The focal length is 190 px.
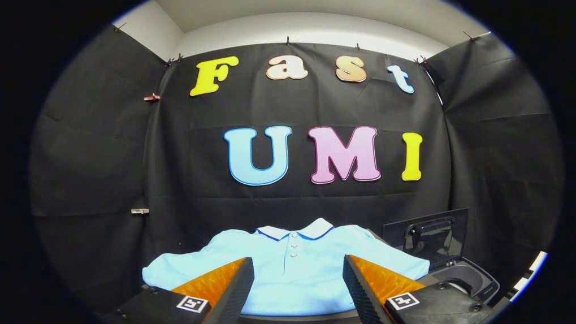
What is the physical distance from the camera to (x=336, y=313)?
0.392ft

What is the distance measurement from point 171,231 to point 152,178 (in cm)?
32.5

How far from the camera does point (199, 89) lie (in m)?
0.872

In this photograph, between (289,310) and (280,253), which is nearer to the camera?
(289,310)

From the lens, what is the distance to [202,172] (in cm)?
82.2

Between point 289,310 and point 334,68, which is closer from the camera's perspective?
point 289,310

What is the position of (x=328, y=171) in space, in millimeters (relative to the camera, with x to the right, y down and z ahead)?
(192, 51, 873)

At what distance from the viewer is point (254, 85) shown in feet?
2.924

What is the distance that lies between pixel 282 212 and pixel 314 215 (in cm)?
15.1

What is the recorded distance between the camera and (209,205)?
80.8 cm

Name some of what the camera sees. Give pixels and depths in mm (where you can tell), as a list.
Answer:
- washing machine (467, 283)
- polo shirt (294, 271): 208 mm
- black cloth wall (102, 170)

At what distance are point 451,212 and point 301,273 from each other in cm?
52.6

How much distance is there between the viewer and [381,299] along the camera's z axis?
0.199 ft

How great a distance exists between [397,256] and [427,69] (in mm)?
1601

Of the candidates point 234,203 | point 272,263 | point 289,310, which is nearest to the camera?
point 289,310

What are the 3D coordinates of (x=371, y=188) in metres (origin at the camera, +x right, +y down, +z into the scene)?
(0.424, 0.143, 0.863)

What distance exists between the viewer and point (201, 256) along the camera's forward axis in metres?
0.232

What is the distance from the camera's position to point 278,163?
857mm
